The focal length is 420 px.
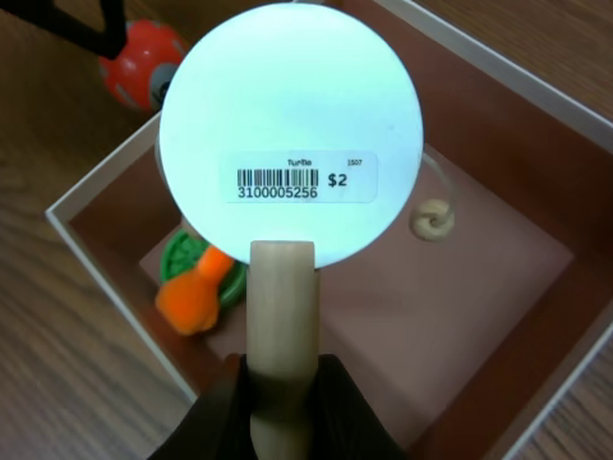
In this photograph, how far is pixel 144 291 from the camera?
21.3 cm

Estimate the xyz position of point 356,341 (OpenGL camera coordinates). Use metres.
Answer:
(0.028, -0.063, -0.238)

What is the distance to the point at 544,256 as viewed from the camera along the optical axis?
25.0cm

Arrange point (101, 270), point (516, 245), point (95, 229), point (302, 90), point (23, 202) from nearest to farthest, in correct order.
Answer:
point (302, 90)
point (101, 270)
point (95, 229)
point (516, 245)
point (23, 202)

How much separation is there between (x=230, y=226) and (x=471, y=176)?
0.222 metres

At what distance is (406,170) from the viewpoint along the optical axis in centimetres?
8.5

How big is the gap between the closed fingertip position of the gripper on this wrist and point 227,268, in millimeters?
124

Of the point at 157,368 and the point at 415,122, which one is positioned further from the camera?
the point at 157,368

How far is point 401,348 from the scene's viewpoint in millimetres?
236

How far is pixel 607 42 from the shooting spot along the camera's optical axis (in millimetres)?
297

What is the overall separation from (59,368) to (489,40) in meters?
0.362

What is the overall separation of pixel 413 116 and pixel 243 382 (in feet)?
0.206

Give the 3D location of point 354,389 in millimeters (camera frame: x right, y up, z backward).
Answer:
(9, -29, -75)

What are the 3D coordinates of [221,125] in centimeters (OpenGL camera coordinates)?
(-1.7, 2.1, -8.1)

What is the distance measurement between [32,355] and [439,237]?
0.260 metres

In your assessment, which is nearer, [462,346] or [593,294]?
[593,294]

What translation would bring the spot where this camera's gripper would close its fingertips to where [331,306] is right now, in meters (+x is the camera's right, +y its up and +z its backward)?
(0.021, -0.010, -0.150)

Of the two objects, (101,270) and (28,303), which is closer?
(101,270)

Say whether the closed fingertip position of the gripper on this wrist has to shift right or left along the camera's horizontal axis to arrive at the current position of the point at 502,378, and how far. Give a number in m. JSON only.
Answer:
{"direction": "right", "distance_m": 0.096}

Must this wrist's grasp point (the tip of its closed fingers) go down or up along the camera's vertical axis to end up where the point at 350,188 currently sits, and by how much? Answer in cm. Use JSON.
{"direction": "up", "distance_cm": 4.3}

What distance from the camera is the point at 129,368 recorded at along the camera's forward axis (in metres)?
0.238

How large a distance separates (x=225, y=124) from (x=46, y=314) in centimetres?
23.8

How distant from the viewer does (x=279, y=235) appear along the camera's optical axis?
83 millimetres

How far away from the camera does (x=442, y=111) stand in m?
0.245

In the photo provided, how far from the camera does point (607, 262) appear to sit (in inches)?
7.99

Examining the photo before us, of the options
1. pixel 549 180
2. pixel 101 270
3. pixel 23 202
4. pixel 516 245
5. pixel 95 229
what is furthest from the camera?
pixel 23 202

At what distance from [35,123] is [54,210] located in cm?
17.5
